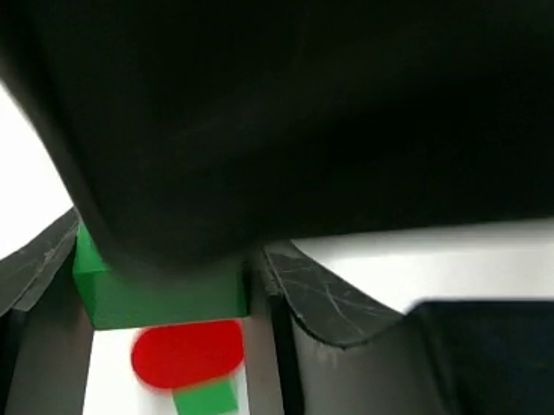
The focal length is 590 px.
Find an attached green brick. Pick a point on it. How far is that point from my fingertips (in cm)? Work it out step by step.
Where the fingertips would meet: pixel (167, 215), depth ~ 14.9 cm
Attached green brick: pixel (205, 402), depth ~ 30.6 cm
Forward = object depth - fingertip depth = 30.6 - 14.9 = 15.7 cm
Right of the fingertips ~ 1.4 cm
Down from the fingertips ~ 11.5 cm
Straight-line distance = sqrt(forward**2 + right**2 + down**2) = sqrt(15.7**2 + 1.4**2 + 11.5**2) = 19.5 cm
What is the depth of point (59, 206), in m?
0.34
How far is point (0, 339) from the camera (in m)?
0.07
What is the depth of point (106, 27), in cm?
5.7
